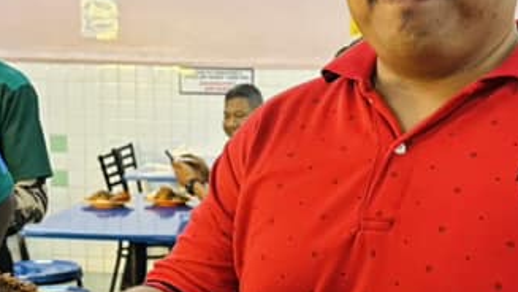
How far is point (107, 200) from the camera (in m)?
4.600
